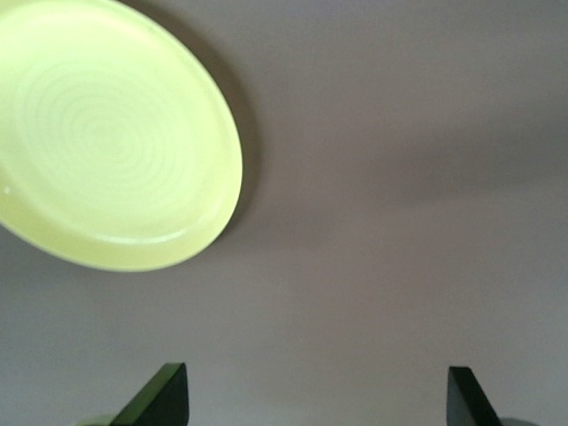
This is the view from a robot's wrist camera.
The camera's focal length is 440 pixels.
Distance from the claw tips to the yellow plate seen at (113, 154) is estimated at 8.6 inches.
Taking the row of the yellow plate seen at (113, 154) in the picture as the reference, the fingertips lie below it.
